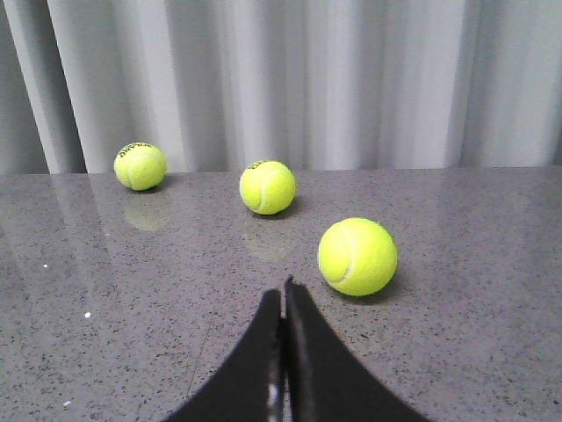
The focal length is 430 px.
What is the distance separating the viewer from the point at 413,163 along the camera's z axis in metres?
0.685

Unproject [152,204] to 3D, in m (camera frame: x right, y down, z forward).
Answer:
(-0.170, 0.005, 0.586)

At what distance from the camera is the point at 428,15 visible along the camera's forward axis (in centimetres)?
58.9

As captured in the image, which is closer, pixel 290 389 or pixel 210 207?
pixel 290 389

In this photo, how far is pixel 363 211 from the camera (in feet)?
1.771

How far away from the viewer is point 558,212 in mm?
517

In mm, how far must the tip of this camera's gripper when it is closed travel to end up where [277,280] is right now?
295

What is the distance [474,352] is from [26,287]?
395mm

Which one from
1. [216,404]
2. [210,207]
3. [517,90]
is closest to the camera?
[216,404]

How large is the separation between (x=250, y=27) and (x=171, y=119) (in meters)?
0.175

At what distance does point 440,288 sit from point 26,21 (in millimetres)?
629

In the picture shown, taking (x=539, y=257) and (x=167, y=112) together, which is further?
(x=167, y=112)

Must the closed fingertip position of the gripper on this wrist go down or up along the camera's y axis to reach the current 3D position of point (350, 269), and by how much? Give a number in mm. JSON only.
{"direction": "down", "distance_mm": 24}

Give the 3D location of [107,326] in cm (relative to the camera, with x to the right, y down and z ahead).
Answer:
(-14.0, 10.3, 35.7)

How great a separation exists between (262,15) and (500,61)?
34.3cm

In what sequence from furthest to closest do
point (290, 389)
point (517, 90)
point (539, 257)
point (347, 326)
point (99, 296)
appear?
1. point (517, 90)
2. point (539, 257)
3. point (99, 296)
4. point (347, 326)
5. point (290, 389)

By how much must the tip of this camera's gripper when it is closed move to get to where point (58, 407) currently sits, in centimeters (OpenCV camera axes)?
(-14.7, 10.3, 16.9)

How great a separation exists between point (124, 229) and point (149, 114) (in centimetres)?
22.1

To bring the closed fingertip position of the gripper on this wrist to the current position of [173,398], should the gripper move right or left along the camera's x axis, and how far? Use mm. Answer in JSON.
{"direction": "left", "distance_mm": 72}

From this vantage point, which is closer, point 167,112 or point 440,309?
point 440,309

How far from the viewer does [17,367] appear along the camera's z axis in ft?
1.046

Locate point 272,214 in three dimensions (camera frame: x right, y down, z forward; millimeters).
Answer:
(-7, 18, 539)

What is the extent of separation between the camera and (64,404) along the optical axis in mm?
287

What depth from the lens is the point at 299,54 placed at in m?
0.631

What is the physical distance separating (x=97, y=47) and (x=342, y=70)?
353 millimetres

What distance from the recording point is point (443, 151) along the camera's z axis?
0.658 metres

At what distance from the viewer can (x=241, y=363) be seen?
78 mm
